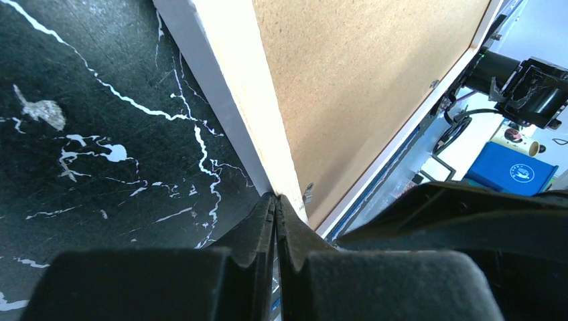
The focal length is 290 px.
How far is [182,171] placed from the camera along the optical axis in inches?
4.45

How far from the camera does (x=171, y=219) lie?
124 mm

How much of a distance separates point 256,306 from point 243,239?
0.029 meters

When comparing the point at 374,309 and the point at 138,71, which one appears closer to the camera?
the point at 374,309

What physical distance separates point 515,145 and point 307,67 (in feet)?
9.544

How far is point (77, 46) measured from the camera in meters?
0.065

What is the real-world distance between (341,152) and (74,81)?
176 mm

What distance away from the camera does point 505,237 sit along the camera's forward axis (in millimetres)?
142

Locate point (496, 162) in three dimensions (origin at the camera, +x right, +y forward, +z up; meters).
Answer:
(1.745, 2.290, 0.010)

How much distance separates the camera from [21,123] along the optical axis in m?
0.065

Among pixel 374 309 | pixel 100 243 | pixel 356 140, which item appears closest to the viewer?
pixel 374 309

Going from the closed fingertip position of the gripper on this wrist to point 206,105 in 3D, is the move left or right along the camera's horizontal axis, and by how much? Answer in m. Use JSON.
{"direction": "left", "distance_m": 0.024}

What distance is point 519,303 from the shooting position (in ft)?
0.530

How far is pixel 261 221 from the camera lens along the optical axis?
101mm

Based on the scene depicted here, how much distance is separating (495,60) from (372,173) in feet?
1.064

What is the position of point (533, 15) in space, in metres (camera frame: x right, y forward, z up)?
(0.541, 0.609, 0.314)

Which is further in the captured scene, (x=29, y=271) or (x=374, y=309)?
(x=29, y=271)

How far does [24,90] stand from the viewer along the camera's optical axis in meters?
0.062

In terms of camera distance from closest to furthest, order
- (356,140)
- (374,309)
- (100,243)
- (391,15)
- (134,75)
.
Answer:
(374,309) < (134,75) < (100,243) < (391,15) < (356,140)

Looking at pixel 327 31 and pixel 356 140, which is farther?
pixel 356 140

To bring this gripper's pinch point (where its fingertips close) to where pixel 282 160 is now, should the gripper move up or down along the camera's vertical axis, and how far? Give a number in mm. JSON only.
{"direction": "up", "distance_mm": 19}

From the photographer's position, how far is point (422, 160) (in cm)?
80.9

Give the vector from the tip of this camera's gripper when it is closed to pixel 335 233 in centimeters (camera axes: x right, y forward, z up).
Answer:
(8.2, 25.9, -8.2)

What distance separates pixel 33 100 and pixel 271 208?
0.083 meters

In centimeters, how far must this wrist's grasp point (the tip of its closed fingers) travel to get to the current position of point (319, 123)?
4.9

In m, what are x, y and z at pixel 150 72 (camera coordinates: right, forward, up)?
(-0.036, 0.082, 0.026)

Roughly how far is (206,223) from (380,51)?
0.141 m
